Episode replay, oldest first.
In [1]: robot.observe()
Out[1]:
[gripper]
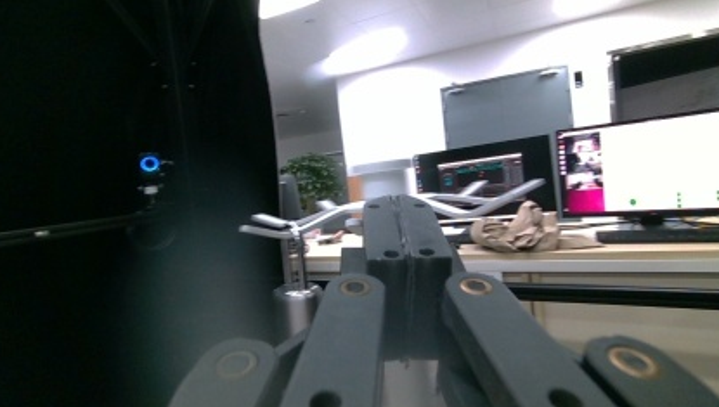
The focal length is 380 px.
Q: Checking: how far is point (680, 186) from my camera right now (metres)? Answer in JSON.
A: {"estimate_m": 1.28}
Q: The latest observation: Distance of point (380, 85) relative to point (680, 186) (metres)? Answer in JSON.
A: {"estimate_m": 3.60}
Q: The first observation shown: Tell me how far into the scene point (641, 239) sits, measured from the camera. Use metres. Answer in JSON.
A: {"estimate_m": 1.23}
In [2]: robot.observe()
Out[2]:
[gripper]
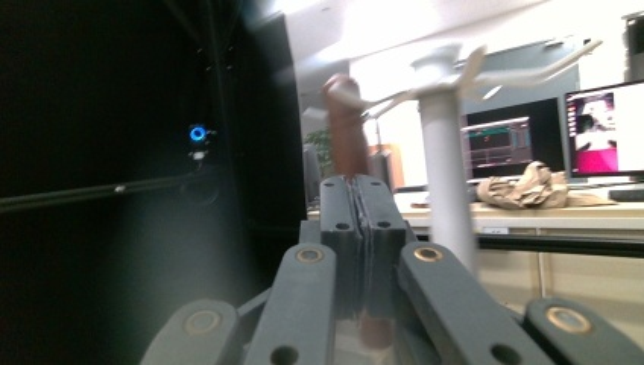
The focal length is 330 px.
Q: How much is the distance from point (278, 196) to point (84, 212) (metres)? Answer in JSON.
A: {"estimate_m": 0.71}
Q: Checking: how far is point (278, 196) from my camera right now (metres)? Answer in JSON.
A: {"estimate_m": 1.46}
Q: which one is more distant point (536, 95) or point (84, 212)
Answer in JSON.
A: {"estimate": "point (536, 95)"}
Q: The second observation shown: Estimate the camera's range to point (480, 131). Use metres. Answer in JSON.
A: {"estimate_m": 1.55}
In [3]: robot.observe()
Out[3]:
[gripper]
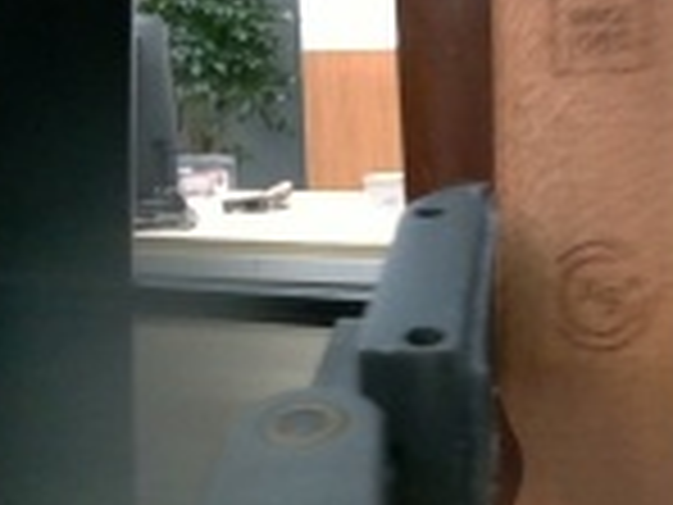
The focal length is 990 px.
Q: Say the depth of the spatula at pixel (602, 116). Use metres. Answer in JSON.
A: {"estimate_m": 0.09}
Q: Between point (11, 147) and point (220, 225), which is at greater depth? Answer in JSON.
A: {"estimate": "point (220, 225)"}
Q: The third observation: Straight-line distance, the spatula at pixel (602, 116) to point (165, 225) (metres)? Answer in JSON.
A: {"estimate_m": 1.74}
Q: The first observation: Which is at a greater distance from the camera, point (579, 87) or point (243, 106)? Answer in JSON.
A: {"estimate": "point (579, 87)"}
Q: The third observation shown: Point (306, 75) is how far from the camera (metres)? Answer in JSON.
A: {"estimate_m": 4.09}
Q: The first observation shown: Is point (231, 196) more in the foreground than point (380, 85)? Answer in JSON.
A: {"estimate": true}
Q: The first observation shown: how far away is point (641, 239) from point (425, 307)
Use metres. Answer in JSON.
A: {"estimate_m": 1.48}
